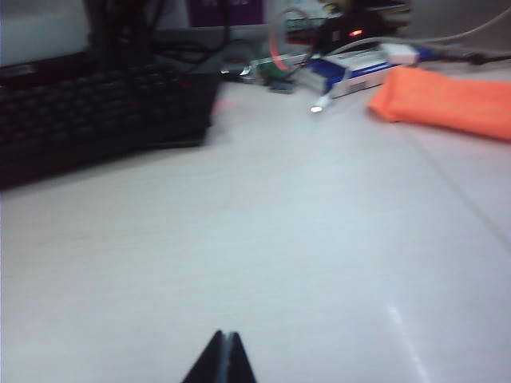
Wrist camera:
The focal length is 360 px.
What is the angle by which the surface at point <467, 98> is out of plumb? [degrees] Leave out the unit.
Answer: 87
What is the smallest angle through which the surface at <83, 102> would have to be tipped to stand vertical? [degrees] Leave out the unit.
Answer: 82
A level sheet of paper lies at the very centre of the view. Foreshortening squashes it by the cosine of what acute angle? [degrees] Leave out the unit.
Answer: 53
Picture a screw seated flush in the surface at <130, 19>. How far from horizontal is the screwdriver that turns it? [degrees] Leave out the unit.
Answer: 6
